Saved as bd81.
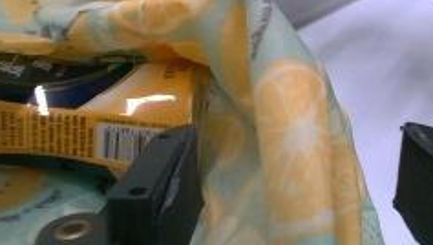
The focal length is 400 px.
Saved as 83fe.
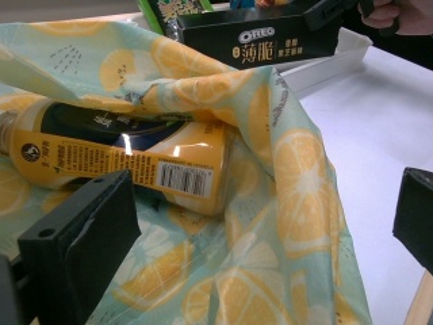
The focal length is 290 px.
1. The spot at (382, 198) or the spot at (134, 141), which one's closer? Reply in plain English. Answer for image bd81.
Out of the spot at (134, 141) and the spot at (382, 198), closest to the camera is the spot at (134, 141).
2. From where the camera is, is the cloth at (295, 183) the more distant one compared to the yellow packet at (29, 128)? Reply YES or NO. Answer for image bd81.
NO
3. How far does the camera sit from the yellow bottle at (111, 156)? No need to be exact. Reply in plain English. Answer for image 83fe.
The distance from the camera to the yellow bottle at (111, 156) comes out to 18cm.
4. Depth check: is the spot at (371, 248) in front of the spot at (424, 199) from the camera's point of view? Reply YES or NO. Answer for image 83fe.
NO
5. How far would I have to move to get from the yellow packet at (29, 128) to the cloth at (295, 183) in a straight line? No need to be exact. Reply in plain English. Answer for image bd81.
In the real scene, the yellow packet at (29, 128) and the cloth at (295, 183) are separated by 13cm, point to point.
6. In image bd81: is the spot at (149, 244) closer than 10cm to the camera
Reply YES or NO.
YES
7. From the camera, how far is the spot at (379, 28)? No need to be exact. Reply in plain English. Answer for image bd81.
The spot at (379, 28) sits 36cm from the camera.
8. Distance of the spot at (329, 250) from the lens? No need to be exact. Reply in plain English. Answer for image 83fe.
Relative to the camera, the spot at (329, 250) sits at a depth of 9cm.
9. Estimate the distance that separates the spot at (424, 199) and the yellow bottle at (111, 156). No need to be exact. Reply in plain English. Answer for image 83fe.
The segment joining the spot at (424, 199) and the yellow bottle at (111, 156) has a length of 16cm.
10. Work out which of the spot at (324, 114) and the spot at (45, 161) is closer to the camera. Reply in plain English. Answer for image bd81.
Looking at the spot at (324, 114) and the spot at (45, 161), what sits nearer the lens is the spot at (324, 114).
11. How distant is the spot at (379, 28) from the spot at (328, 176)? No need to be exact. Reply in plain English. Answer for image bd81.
Measured point to point, the spot at (328, 176) and the spot at (379, 28) are 33cm apart.
